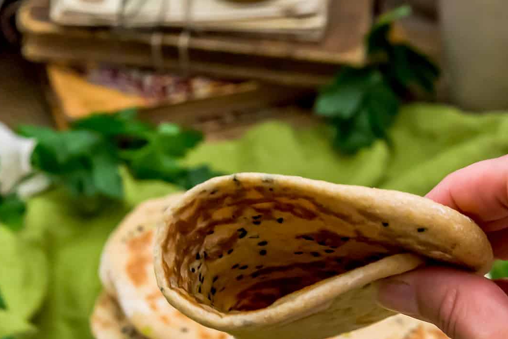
(1) Tell me how far into the scene the fresh herb bunch at column 374, row 87 sits, measured from the camera. [inches] Number only.
Solution: 24.3
(2) Which would the camera see as farther away: the point at column 464, row 302 or the point at column 370, row 142?
Solution: point at column 370, row 142
(3) How much distance separates the camera from the parsley leaf at column 113, row 150? [inches] Number only.
Solution: 22.2
